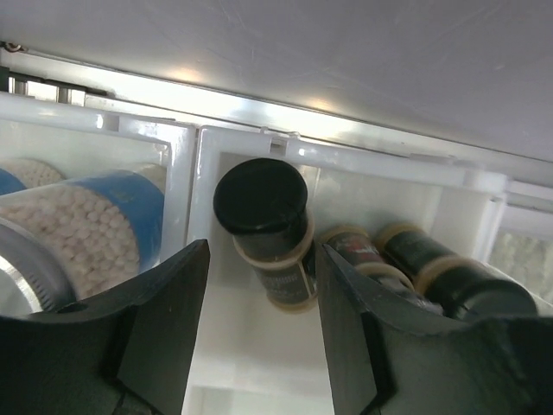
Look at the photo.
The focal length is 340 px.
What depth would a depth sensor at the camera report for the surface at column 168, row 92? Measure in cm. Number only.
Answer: 24.8
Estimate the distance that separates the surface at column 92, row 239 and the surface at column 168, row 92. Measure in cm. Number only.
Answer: 15.2
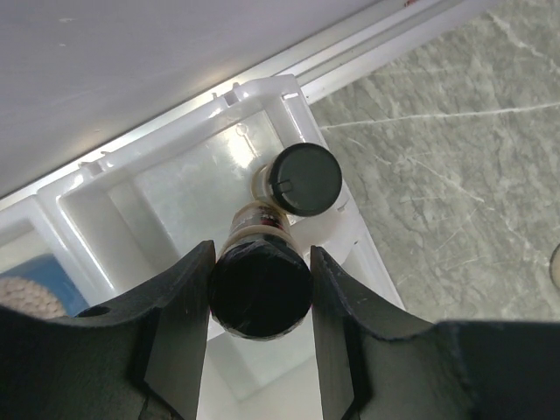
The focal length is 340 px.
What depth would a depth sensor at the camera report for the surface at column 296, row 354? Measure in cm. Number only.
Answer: 31.7
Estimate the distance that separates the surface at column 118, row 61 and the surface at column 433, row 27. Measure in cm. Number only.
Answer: 27.7
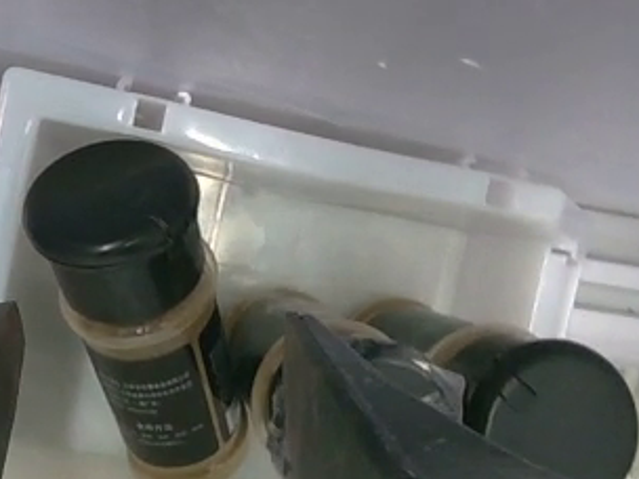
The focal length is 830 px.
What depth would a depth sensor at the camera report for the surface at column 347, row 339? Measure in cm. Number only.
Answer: 18.3
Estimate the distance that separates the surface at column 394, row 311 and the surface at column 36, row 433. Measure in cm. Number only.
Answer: 12.1
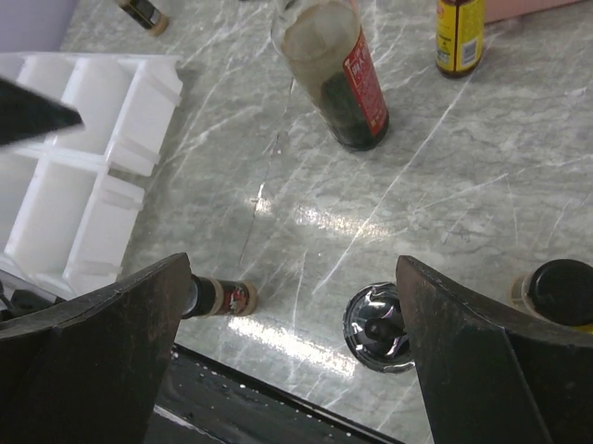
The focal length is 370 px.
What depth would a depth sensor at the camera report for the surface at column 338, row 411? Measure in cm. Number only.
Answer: 35.2
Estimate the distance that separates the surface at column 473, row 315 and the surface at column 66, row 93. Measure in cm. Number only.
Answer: 58.3
